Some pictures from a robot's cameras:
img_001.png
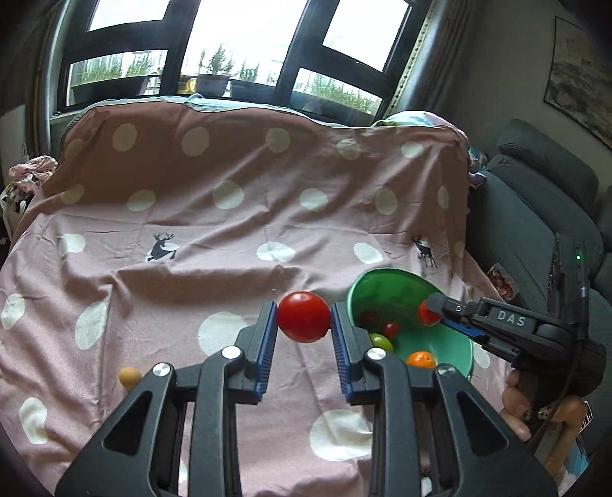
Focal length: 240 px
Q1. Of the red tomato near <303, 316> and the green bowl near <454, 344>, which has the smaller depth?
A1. Comparing the red tomato near <303, 316> and the green bowl near <454, 344>, the smaller distance from the camera belongs to the red tomato.

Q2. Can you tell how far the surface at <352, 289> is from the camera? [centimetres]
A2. Relative to the camera, the surface at <352, 289> sits at a depth of 28.5 cm.

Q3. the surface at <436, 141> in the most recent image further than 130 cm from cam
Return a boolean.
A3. False

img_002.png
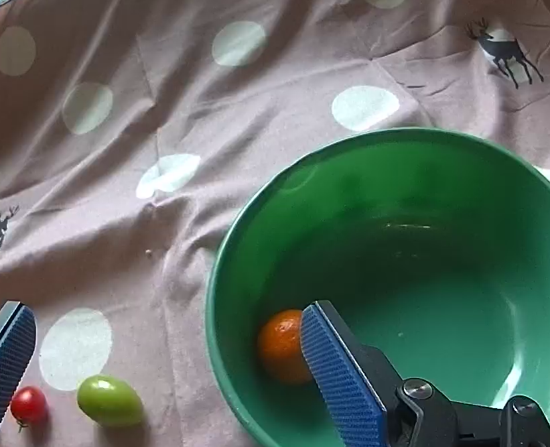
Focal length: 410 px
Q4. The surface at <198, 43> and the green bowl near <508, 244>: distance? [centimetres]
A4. The direct distance between the surface at <198, 43> and the green bowl near <508, 244> works out to 39.8 cm.

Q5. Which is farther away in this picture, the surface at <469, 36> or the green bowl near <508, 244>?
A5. Of the surface at <469, 36> and the green bowl near <508, 244>, the more distant from the viewpoint is the surface at <469, 36>.

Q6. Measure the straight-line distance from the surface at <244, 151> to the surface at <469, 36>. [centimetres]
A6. The surface at <244, 151> and the surface at <469, 36> are 30.3 cm apart.

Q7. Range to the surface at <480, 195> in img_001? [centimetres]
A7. The surface at <480, 195> in img_001 appears at a camera distance of 68.3 cm.

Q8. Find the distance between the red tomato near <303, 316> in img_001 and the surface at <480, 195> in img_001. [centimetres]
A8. A string stretched from the red tomato near <303, 316> in img_001 to the surface at <480, 195> in img_001 would measure 89.8 cm.

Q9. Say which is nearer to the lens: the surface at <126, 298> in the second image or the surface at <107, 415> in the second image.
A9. In the depth comparison of the surface at <126, 298> in the second image and the surface at <107, 415> in the second image, the closer one is the surface at <107, 415> in the second image.

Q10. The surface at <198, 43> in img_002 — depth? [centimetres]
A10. The camera is separated from the surface at <198, 43> in img_002 by 45.8 cm.

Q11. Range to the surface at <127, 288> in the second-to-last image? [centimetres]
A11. From the lens, the surface at <127, 288> in the second-to-last image is about 24.6 cm away.

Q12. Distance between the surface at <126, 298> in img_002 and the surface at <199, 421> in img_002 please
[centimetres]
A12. Measured point to point, the surface at <126, 298> in img_002 and the surface at <199, 421> in img_002 are 12.7 cm apart.

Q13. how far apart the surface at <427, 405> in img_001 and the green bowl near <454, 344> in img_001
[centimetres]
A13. The Euclidean distance from the surface at <427, 405> in img_001 to the green bowl near <454, 344> in img_001 measures 30.6 cm.

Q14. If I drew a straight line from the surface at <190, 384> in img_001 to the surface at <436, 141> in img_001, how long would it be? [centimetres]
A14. The straight-line distance between the surface at <190, 384> in img_001 and the surface at <436, 141> in img_001 is 77.3 cm.

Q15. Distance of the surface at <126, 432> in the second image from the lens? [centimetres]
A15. The distance between the lens and the surface at <126, 432> in the second image is 23.3 cm.

